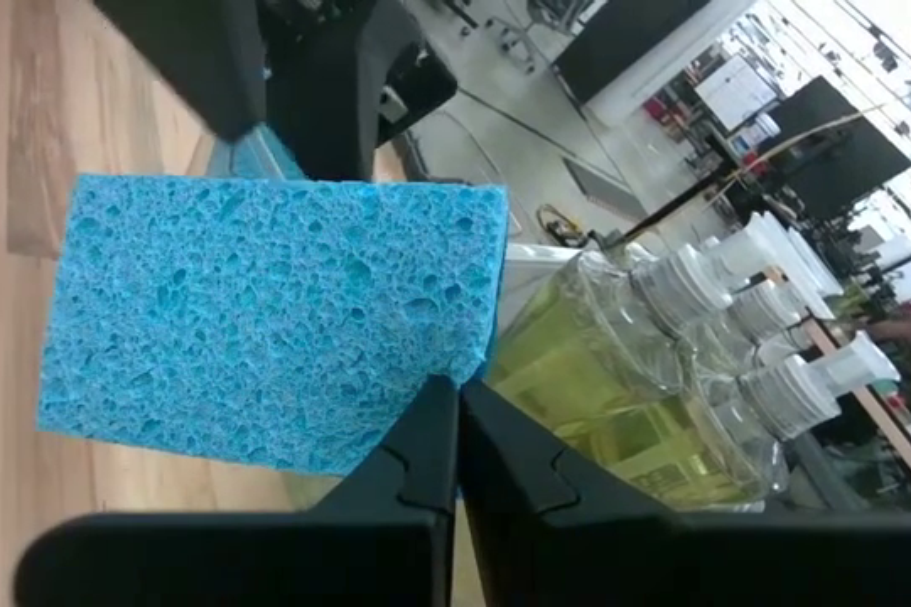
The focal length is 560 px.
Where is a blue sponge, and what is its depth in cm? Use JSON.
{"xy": [265, 306], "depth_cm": 12.3}
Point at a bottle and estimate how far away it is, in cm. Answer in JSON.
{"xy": [581, 338], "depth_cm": 26.0}
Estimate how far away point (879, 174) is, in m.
2.732
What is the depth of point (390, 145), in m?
0.635
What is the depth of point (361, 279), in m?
0.119
